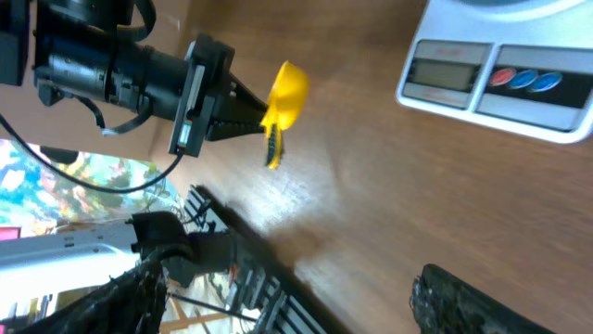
The fingertips would draw level with the scale seen at <497, 72> after a forward move of eighteen centimetres.
Lining the jaws up with the scale seen at <497, 72> requires a translation of sixteen centimetres to the right and four centimetres up.
The remaining forward travel before the fingers are even with the yellow scoop seen at <289, 92> is twenty-one centimetres.
